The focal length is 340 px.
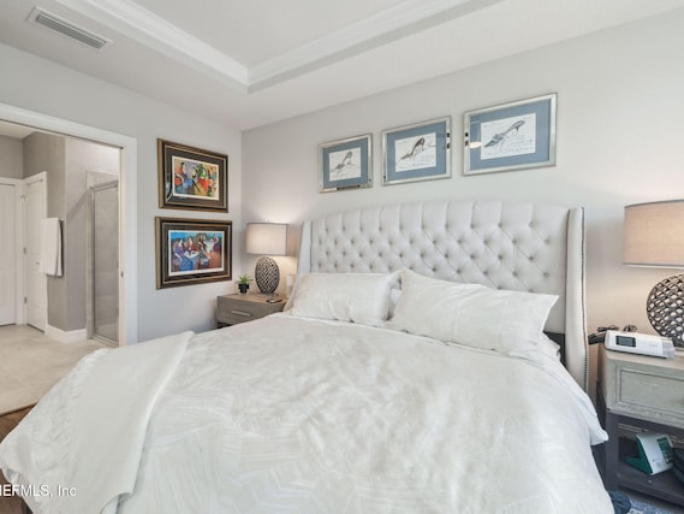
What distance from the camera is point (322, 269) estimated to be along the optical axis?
10.2 feet

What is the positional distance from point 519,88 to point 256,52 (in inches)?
74.9

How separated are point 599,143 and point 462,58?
1.02 m

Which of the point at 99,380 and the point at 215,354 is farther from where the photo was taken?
the point at 215,354

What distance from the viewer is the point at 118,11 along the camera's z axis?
79.1 inches

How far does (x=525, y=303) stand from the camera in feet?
6.05

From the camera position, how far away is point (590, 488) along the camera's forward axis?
850 mm

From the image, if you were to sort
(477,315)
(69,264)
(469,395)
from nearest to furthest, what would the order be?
(469,395), (477,315), (69,264)

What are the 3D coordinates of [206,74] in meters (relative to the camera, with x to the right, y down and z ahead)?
(-1.04, -1.39, 2.57)

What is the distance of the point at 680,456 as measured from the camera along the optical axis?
5.60 ft

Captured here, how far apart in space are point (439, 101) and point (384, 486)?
103 inches

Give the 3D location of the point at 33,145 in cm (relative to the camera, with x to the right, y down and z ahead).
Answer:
(-435, -157, 466)

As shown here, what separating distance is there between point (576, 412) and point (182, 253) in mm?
3140

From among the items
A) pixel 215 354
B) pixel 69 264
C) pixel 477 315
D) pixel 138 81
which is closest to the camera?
pixel 215 354

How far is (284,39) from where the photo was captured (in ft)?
7.99

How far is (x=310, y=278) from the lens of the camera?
2.65 meters

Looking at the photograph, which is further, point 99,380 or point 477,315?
point 477,315

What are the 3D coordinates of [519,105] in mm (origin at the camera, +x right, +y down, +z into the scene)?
(1168, -1000, 2323)

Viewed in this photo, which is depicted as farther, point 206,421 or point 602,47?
point 602,47

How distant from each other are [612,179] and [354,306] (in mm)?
1714

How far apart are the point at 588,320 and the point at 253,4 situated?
281 centimetres

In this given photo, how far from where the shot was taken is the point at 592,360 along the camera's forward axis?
2.23 metres

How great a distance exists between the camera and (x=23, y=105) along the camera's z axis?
2.22 metres
